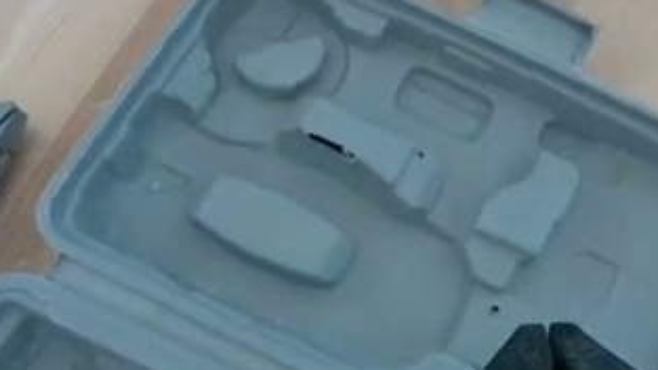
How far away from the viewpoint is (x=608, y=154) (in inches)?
9.12

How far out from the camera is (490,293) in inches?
8.40

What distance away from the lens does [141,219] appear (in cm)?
22.9

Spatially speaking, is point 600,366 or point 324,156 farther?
point 324,156

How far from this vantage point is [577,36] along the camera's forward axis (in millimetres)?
246

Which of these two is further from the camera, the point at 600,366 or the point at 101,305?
the point at 101,305

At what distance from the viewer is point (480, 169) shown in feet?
0.749

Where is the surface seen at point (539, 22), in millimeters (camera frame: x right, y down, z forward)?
(78, -61, 248)

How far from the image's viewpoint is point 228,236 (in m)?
0.222

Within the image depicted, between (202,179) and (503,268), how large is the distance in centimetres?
10.2

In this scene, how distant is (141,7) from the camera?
0.271 metres

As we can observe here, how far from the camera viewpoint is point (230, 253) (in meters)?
0.224

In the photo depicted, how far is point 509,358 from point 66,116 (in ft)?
0.666

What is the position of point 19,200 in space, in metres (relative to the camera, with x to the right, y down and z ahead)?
(-0.096, 0.006, 0.240)

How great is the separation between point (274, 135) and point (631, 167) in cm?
12.5

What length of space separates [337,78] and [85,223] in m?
0.093

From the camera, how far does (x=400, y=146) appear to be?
21.9 cm

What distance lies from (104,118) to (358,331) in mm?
99

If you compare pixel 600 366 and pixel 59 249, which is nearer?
pixel 600 366

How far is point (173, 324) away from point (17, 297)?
42 millimetres

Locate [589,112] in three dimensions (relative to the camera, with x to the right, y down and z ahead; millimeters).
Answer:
(92, -26, 232)
